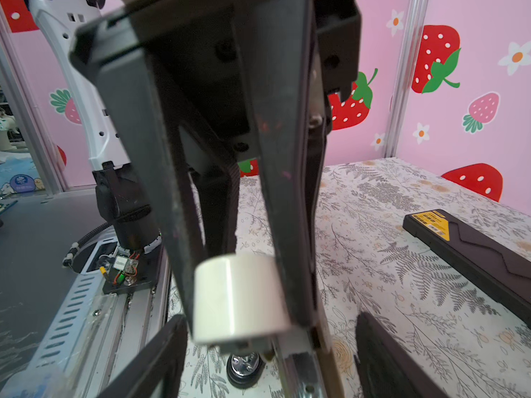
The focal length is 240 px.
- Move the jaws to point at the small whitish stapler: how far each way?
- left by 7 mm; up by 46 mm
- How far off is the small whitish stapler from whoever took this picture?
- about 51 mm
